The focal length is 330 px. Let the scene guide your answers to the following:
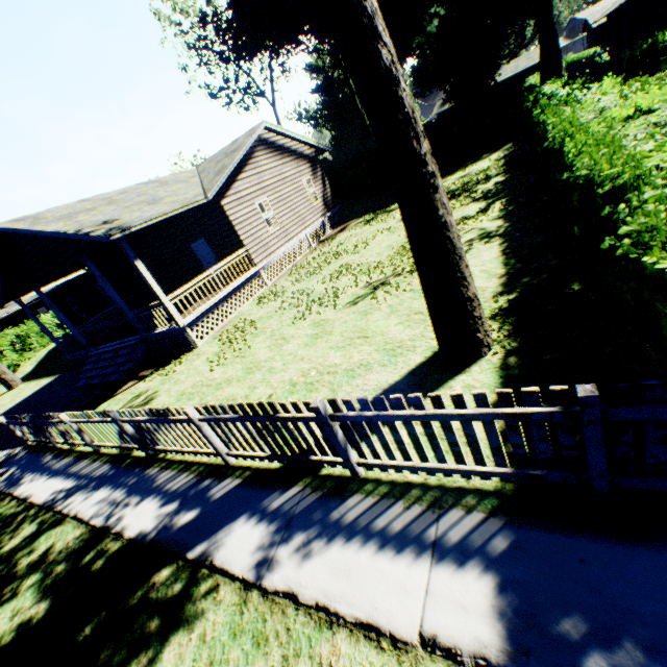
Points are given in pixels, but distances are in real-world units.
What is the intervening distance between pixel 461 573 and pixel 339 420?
177 cm

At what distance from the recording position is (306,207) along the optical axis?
19.8 metres

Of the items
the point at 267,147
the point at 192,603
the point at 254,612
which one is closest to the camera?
the point at 254,612

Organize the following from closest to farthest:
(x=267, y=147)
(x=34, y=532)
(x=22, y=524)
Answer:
(x=34, y=532) < (x=22, y=524) < (x=267, y=147)

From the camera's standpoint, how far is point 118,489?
636 centimetres

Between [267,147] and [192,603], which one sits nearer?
[192,603]

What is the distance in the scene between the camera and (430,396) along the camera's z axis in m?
3.14

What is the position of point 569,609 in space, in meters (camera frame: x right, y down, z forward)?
(1.71, 2.00, 2.42)

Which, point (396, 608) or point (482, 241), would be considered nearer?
point (396, 608)

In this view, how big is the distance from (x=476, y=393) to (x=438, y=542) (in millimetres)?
1507

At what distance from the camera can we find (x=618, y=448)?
2.68 meters

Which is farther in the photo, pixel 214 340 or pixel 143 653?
pixel 214 340

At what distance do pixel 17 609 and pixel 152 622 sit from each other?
285 cm

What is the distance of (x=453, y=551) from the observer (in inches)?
120

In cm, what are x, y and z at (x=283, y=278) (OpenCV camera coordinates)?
(-238, -264, 1606)

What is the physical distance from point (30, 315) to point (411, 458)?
2019 cm

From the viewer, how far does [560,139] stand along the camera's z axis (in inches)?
272

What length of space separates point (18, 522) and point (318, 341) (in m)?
7.33

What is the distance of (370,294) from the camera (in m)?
9.55

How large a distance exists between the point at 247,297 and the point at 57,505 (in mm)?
9782

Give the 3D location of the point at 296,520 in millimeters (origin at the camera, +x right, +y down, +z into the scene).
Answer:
(-450, 2274, 4055)

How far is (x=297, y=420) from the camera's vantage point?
4.16 m

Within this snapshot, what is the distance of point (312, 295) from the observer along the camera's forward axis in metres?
11.9
